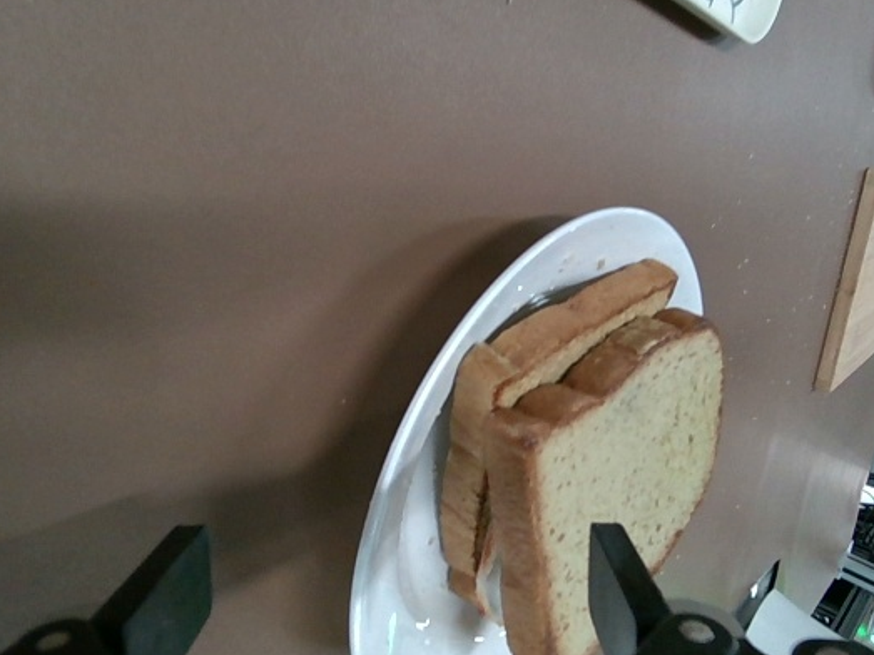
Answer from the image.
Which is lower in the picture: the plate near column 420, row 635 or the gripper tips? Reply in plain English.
In the picture, the plate near column 420, row 635 appears lower than the gripper tips.

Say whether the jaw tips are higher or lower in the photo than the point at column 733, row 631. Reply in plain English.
In the photo, the jaw tips appear higher than the point at column 733, row 631.

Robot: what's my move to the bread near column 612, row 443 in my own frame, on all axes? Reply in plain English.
Head 70mm to the right, 4mm up and 61mm forward.

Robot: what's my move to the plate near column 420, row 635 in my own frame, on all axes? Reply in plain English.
Head 2mm to the right, 76mm down and 76mm forward.

